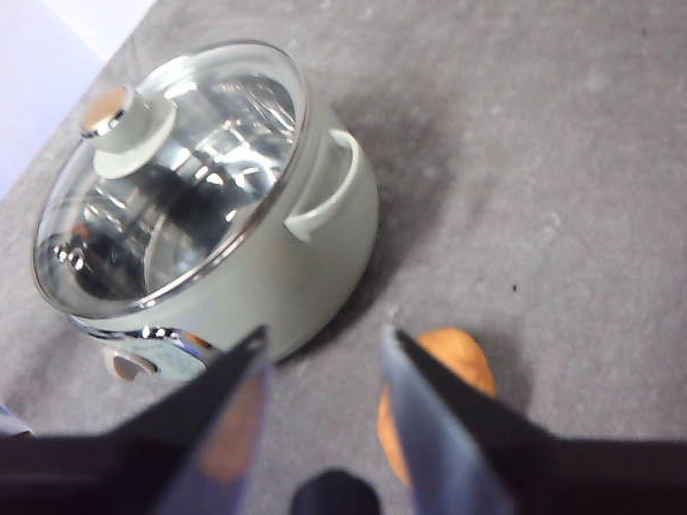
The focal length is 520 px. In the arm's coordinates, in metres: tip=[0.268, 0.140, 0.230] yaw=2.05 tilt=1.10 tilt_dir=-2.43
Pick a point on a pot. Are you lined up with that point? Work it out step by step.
Pot: pixel (210, 215)
Spot straight below the gripper: (488, 512)
Offset right in the image: about -0.202 m
Offset up in the image: about 0.257 m
Image right, in the arm's axes = (cos(yaw), sin(yaw)) = (cos(2.05), sin(2.05)) = (-0.461, 0.887)
Image up, in the arm's axes = (-sin(yaw), cos(yaw)) = (-0.887, -0.461)
Move = offset right * image right + offset up * image up = -0.202 * (-0.461, 0.887) + 0.257 * (-0.887, -0.461) = (-0.135, -0.298) m
New position = tip + move = (0.268, 0.140) + (-0.135, -0.298) = (0.133, -0.158) m
Distance to move = sqrt((-0.135)^2 + (-0.298)^2) = 0.327 m
Lined up (within 0.02 m)? 0.327 >= 0.02, so no
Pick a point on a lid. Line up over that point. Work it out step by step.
Lid: pixel (178, 163)
Spot straight below the gripper: (488, 512)
Offset right in the image: about -0.205 m
Offset up in the image: about 0.280 m
Image right, in the arm's axes = (cos(yaw), sin(yaw)) = (cos(2.05), sin(2.05)) = (-0.461, 0.887)
Image up, in the arm's axes = (-sin(yaw), cos(yaw)) = (-0.887, -0.461)
Move = offset right * image right + offset up * image up = -0.205 * (-0.461, 0.887) + 0.280 * (-0.887, -0.461) = (-0.154, -0.311) m
New position = tip + move = (0.268, 0.140) + (-0.154, -0.311) = (0.114, -0.171) m
Distance to move = sqrt((-0.154)^2 + (-0.311)^2) = 0.347 m
Already lined up (within 0.02 m)? 0.347 >= 0.02, so no
